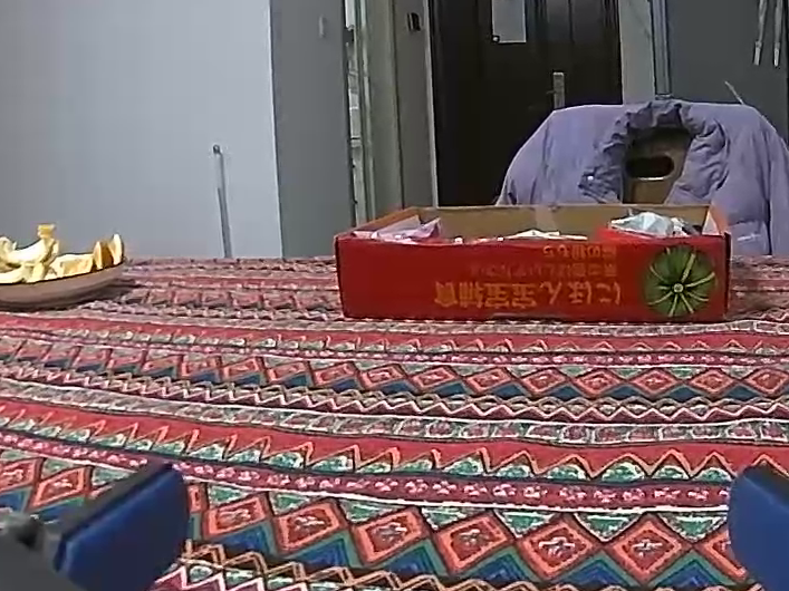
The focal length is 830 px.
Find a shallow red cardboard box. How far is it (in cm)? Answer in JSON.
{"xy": [604, 279], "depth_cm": 65.0}
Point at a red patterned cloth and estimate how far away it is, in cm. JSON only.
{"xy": [424, 505], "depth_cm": 36.1}
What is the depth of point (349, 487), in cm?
38.0
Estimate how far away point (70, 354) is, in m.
0.627
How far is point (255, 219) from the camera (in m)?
3.204
